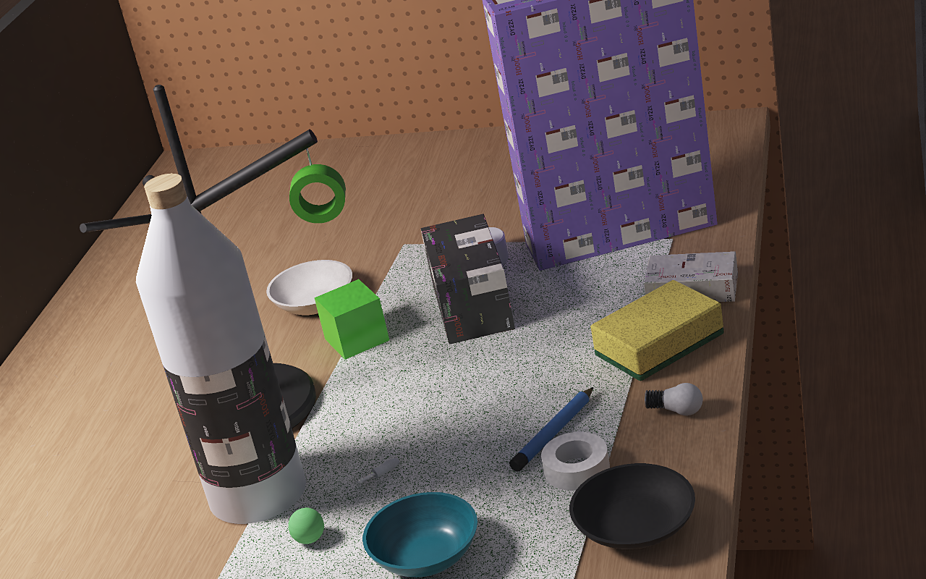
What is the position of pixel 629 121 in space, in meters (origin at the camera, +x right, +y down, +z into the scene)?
(0.166, -0.167, 1.590)

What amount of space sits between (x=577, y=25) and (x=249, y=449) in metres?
0.520

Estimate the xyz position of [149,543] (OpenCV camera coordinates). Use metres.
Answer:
(-0.271, 0.219, 1.377)

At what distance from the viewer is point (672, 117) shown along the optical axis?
1.598 meters

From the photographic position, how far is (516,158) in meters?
1.605

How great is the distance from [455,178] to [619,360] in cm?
47.7

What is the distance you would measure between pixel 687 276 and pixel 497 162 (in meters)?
0.413

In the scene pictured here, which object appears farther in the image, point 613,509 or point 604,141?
point 604,141

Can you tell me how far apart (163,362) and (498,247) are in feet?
1.513

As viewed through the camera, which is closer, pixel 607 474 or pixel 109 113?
pixel 607 474

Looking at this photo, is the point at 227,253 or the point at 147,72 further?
the point at 147,72

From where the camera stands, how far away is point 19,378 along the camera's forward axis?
1.654 m

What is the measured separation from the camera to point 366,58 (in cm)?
195.9

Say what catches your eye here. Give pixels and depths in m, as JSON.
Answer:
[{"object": "marker", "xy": [550, 430], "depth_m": 1.394}, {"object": "ball", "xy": [306, 525], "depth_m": 1.318}]

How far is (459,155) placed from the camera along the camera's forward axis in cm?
192.2

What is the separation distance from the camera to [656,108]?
1589mm

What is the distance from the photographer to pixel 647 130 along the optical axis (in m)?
1.599

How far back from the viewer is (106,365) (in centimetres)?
164.6
